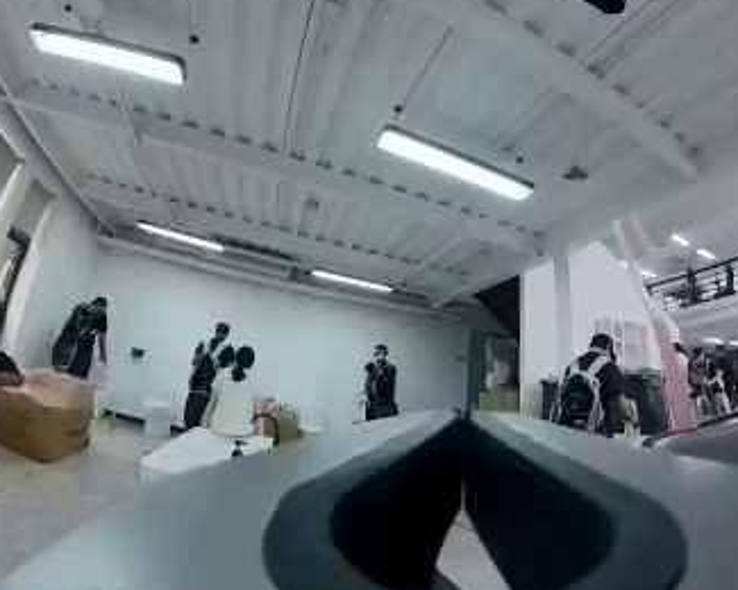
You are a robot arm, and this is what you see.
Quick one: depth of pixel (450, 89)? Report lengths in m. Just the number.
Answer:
1.891
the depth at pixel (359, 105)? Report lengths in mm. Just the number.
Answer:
2204
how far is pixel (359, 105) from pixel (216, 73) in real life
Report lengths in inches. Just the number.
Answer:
41.4
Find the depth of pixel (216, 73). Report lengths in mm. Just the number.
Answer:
2114
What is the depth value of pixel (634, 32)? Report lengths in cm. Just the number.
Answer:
113.9
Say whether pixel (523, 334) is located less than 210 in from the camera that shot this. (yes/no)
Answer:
Yes
